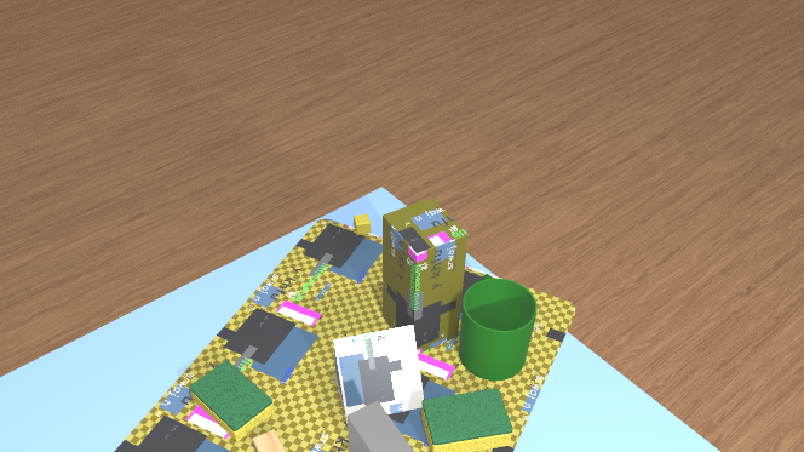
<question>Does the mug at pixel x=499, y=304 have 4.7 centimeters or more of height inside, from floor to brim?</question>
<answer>yes</answer>
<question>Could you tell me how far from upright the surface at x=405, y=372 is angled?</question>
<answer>about 38°</answer>
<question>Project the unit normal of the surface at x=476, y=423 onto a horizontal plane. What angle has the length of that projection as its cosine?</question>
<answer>about 90°</answer>
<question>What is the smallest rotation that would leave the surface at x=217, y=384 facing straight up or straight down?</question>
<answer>about 0°</answer>
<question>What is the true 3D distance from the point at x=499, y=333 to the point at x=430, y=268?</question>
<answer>about 10.6 centimeters</answer>
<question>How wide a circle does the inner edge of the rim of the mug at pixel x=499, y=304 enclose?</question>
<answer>about 8.1 centimeters</answer>
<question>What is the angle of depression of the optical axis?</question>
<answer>about 41°</answer>
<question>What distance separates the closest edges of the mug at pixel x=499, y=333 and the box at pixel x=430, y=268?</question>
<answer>about 0.6 centimeters</answer>
